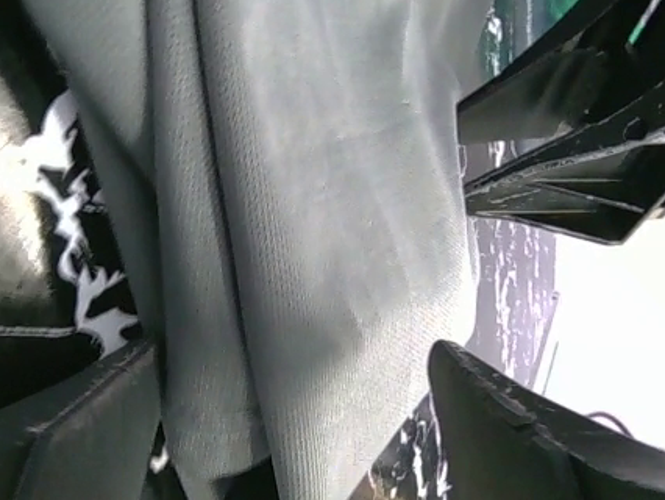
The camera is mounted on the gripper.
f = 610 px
I need the actual distance from the spot at pixel <334, 194> to the spot at pixel <570, 452>, not the on-screen one.
8.6 centimetres

How far does the spot at pixel <408, 19> lie from the point of view of this shot?
19.8 centimetres

How far is the spot at pixel <334, 194> from me, looking through this camera?
15.0 centimetres

how far between the spot at pixel <408, 19> and the spot at pixel <629, 411>
91.7 centimetres

The spot at pixel <570, 452> — depth?
8.0 centimetres

